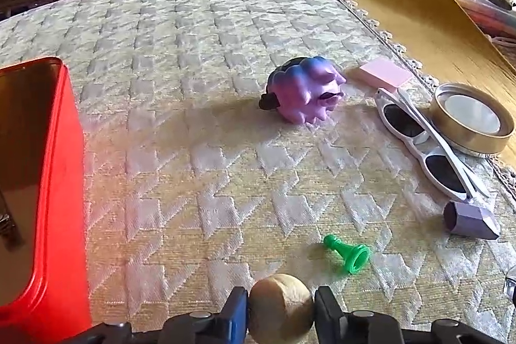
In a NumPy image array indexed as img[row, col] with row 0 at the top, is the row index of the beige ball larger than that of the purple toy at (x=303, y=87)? Yes
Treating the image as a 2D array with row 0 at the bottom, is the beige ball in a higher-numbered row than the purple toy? No
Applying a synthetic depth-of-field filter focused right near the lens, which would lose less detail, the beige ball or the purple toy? The beige ball
